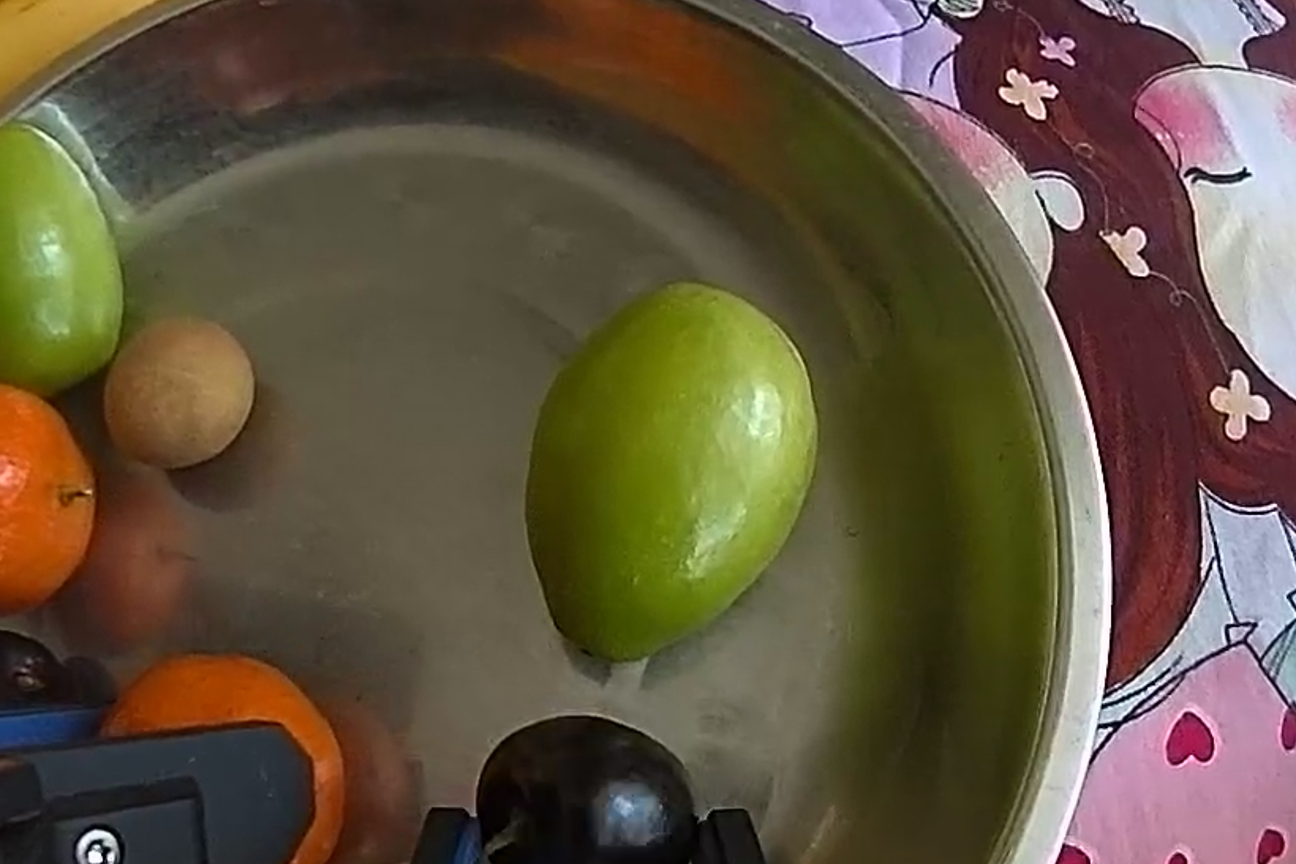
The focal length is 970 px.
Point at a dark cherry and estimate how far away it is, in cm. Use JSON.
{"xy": [585, 809], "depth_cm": 11.2}
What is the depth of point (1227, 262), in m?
0.157
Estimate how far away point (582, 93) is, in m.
0.169
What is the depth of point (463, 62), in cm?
17.2
